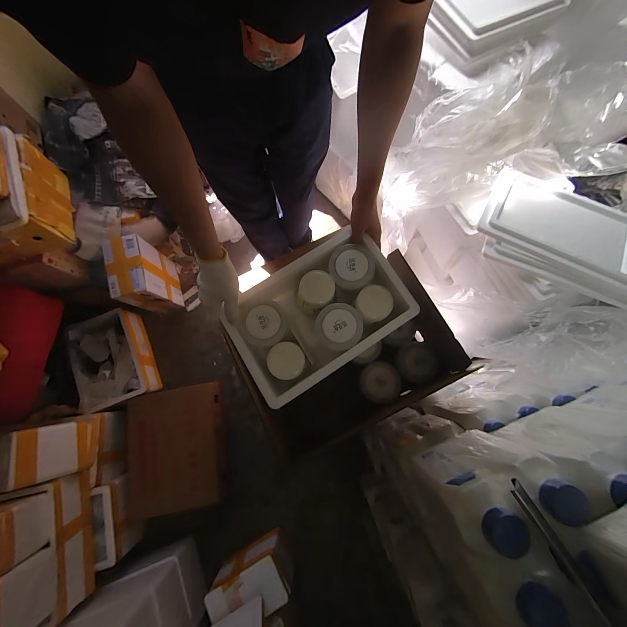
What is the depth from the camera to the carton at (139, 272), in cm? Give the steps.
Edge pixels: (106, 275), (179, 275)
Physical size across the view ≈ 27.3 cm
Apparent size = 179 − 106 = 73 px
Focal length ≈ 270 px
Distance from the camera = focal length × physical size ÷ apparent size = 270 × 27.3 ÷ 73 = 101.0 cm
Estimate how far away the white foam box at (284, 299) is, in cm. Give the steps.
Edge pixels: (244, 363), (390, 264)
Physical size across the view ≈ 37.6 cm
Apparent size = √((390 − 244)² + (363 − 264)²) = 176 px
Distance from the camera = focal length × physical size ÷ apparent size = 270 × 37.6 ÷ 176 = 57.7 cm
